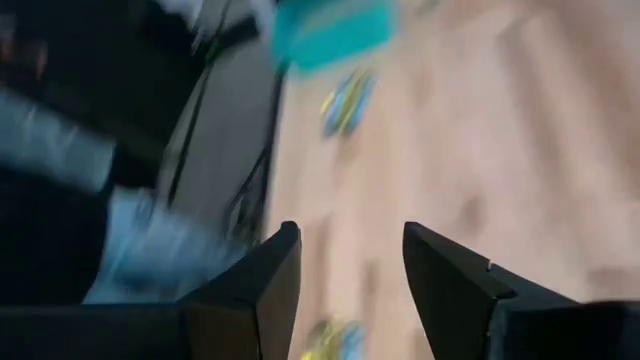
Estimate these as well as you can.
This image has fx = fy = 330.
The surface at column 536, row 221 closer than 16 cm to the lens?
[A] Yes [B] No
B
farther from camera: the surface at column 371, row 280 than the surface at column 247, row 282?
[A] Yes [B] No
A
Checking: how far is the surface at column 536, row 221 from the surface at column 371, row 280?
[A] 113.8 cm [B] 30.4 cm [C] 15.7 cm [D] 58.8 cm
C
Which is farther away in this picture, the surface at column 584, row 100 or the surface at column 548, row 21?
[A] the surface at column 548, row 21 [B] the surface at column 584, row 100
A
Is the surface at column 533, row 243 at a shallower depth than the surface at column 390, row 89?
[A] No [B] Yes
B
